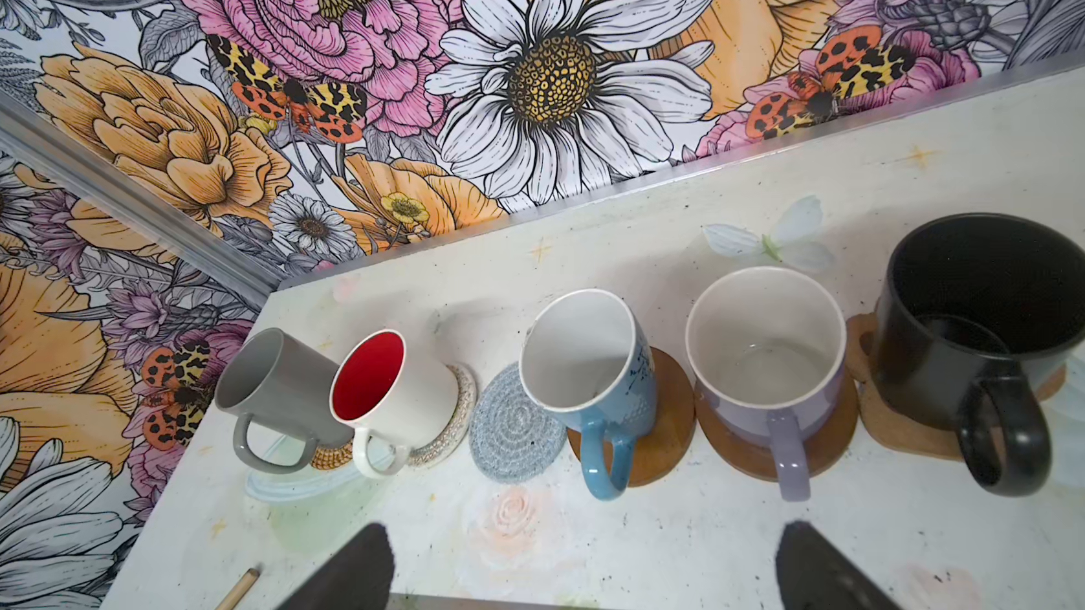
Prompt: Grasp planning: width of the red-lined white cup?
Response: 109 mm

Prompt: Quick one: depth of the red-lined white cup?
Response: 369 mm

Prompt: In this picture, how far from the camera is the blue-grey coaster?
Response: 391 mm

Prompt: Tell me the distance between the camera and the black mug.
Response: 260 mm

